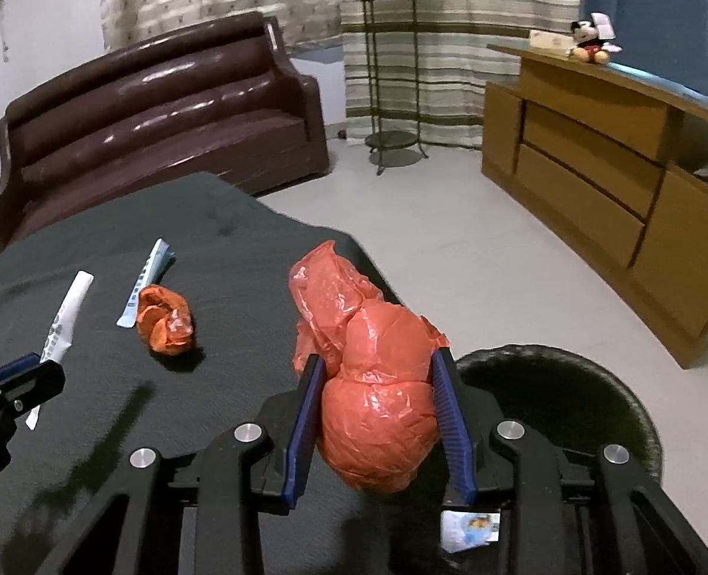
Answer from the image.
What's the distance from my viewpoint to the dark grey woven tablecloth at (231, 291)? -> It's about 27.4 cm away.
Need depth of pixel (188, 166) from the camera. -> Pixel (188, 166) sits about 148.9 cm away.
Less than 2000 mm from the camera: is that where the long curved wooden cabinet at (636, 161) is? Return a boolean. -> True
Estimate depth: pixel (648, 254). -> That's 78.4 cm.
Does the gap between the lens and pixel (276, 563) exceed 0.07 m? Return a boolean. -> True
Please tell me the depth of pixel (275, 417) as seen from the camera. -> It's 8.5 cm away.
